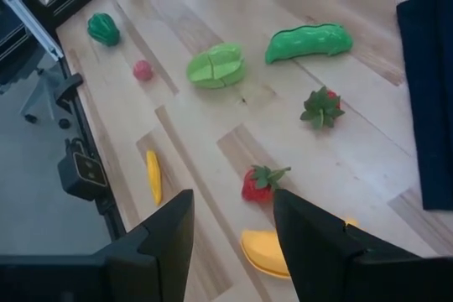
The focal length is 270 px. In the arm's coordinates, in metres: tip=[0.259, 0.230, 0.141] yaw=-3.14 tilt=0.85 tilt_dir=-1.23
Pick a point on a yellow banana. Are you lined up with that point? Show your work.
Yellow banana: at (262, 252)
Spot straight below the gripper: (284, 242)
Offset right in the picture: about -0.014 m
Offset up in the picture: about -0.010 m
Picture right, in the arm's axes = (cos(yaw), sin(yaw)) = (cos(-3.14), sin(-3.14)) = (-1.000, -0.002)
Picture up, in the arm's axes = (-sin(yaw), cos(yaw)) = (0.002, -1.000)
Move = offset right * picture right + offset up * picture up = -0.014 * (-1.000, -0.002) + (-0.010) * (0.002, -1.000) = (0.014, 0.010) m
Target = tip + move = (0.259, 0.230) + (0.014, 0.010) = (0.273, 0.240) m
Length of the move = sqrt(0.014^2 + 0.010^2) = 0.017 m
Lined up (within 0.02 m)? 0.017 < 0.02, so yes
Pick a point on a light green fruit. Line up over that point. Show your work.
Light green fruit: at (216, 65)
Spot straight below the gripper: (284, 242)
Offset right in the picture: about -0.052 m
Offset up in the picture: about 0.194 m
Picture right, in the arm's axes = (cos(yaw), sin(yaw)) = (cos(-3.14), sin(-3.14)) = (-1.000, -0.002)
Picture up, in the arm's axes = (-sin(yaw), cos(yaw)) = (0.002, -1.000)
Move = offset right * picture right + offset up * picture up = -0.052 * (-1.000, -0.002) + 0.194 * (0.002, -1.000) = (0.052, -0.194) m
Target = tip + move = (0.259, 0.230) + (0.052, -0.194) = (0.311, 0.036) m
Length of the move = sqrt(0.052^2 + (-0.194)^2) = 0.201 m
Lined up before the move (within 0.02 m)? 0.201 >= 0.02, so no
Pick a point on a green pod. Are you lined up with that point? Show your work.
Green pod: at (308, 42)
Spot straight below the gripper: (284, 242)
Offset right in the picture: about 0.050 m
Offset up in the picture: about 0.207 m
Picture right, in the arm's axes = (cos(yaw), sin(yaw)) = (cos(-3.14), sin(-3.14)) = (-1.000, -0.002)
Picture up, in the arm's axes = (-sin(yaw), cos(yaw)) = (0.002, -1.000)
Move = offset right * picture right + offset up * picture up = 0.050 * (-1.000, -0.002) + 0.207 * (0.002, -1.000) = (-0.050, -0.207) m
Target = tip + move = (0.259, 0.230) + (-0.050, -0.207) = (0.209, 0.023) m
Length of the move = sqrt((-0.050)^2 + (-0.207)^2) = 0.213 m
Lined up (within 0.02 m)? 0.213 >= 0.02, so no
